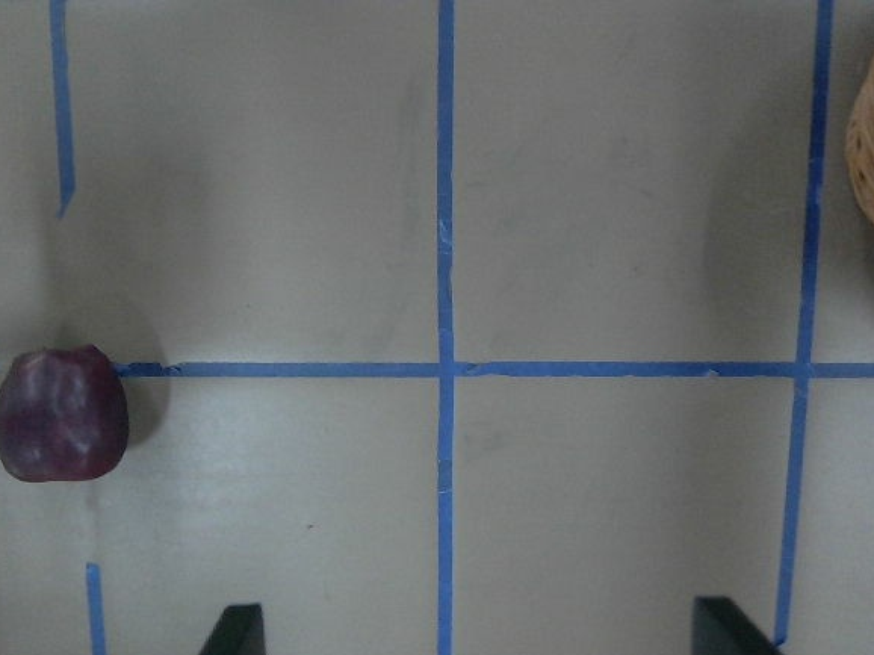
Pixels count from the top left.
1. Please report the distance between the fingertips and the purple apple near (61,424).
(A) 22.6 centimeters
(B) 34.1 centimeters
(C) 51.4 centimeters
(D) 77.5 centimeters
B
